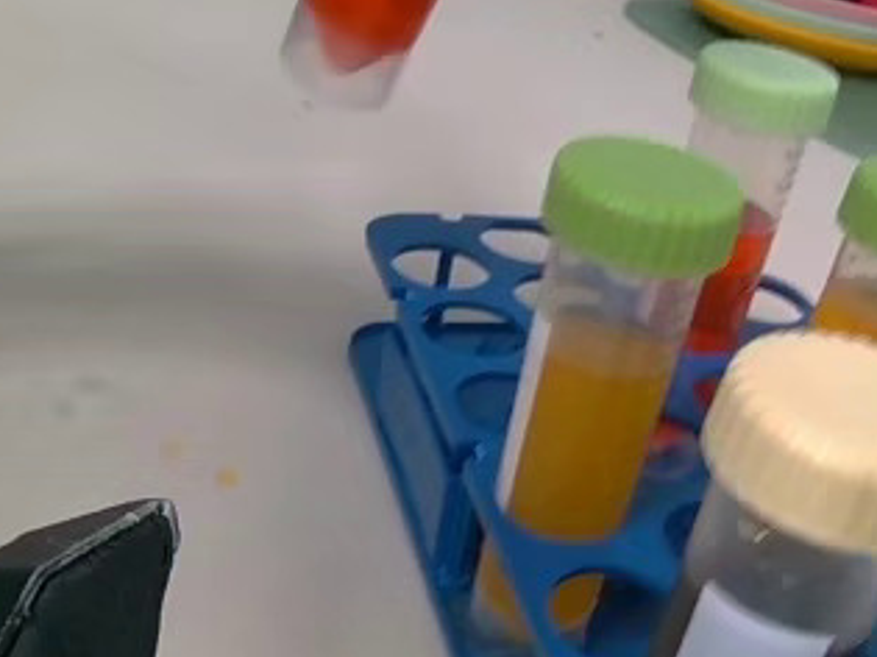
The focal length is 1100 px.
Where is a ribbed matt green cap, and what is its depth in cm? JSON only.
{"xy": [647, 207], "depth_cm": 17.9}
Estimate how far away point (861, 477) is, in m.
0.128
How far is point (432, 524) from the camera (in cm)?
27.0
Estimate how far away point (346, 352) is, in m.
0.347
